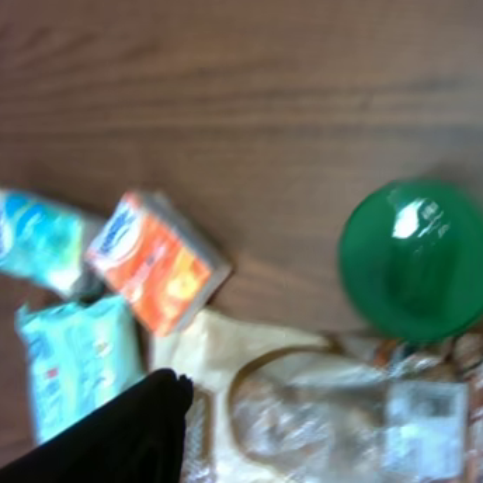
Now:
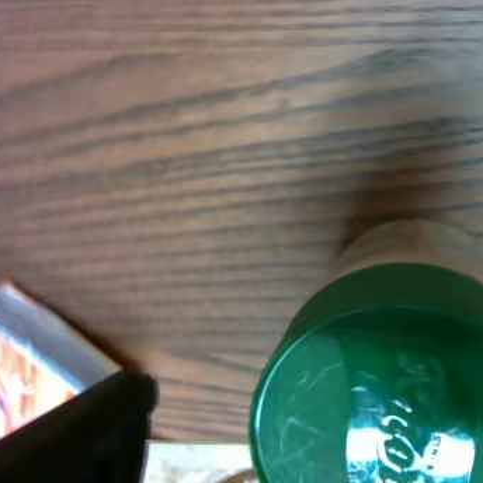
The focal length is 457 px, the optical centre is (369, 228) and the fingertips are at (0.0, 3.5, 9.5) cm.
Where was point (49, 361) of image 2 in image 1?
[185, 240]
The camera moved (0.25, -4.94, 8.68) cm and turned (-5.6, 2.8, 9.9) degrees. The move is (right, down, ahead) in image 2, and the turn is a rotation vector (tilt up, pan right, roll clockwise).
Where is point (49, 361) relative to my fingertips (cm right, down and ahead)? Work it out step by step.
In image 1: (185, 240)
Lens distortion: small
Corrected for the turn = (185, 240) rotated by (5.6, -2.8, -9.9) degrees = (160, 229)
Parallax in y = 229 - 361 = -132 px
Pixels from centre = 229 - 228 = 1 px
Depth = (focal length × move down - pixels from centre × move ahead) / parallax = (457 × (-4.94) - 1 × 8.68) / (-132) = (-2257.58 - 8.68) / (-132) = -2266.26 / (-132) = 17.2 cm
Right of the camera ≈ -12.2 cm
Down from the camera ≈ 5.1 cm
Offset = (right, down, depth) - fingertips = (-12.2, 5.1, 17.2) - (0.0, 3.5, 9.5) = (-12.2, 1.6, 7.7) cm
Between the fingers? no
